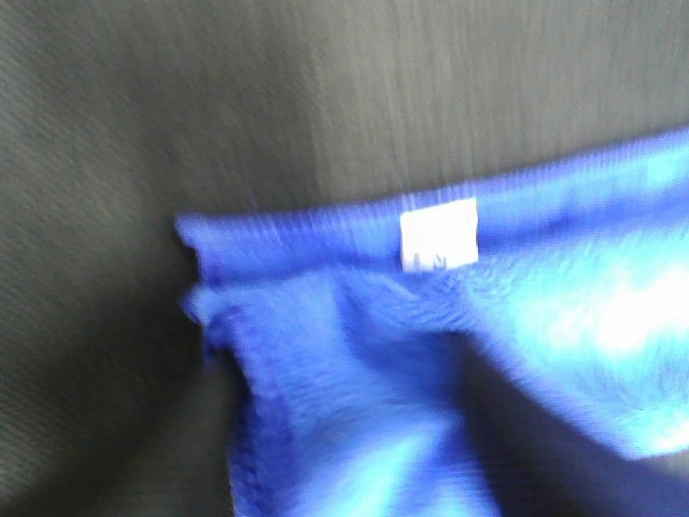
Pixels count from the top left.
In camera coordinates, the white label at <438, 233> has a depth of 14.9 centimeters.
The spot at pixel <452, 133> has a depth from the camera of 15.8 centimeters.
The spot at pixel <378, 114> sits 15.1 centimeters from the camera.
distance from the white label at <438, 233> to the spot at pixel <452, 133> is roughly 3.2 centimeters
From the viewpoint of this photo, the spot at pixel <339, 171> is 14.8 centimeters away.
